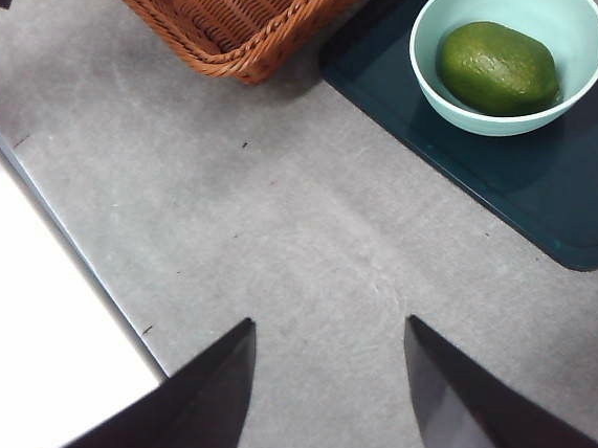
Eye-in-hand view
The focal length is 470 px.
The teal bowl at pixel column 580, row 31 and the dark tray at pixel column 572, row 205 differ in distance from the gripper's fingertips, and the closer object is the dark tray.
In image terms, the vertical direction the dark tray at pixel column 572, row 205 must move to reach the olive-green avocado is up.
The olive-green avocado is, relative to the gripper in this image, on the right.
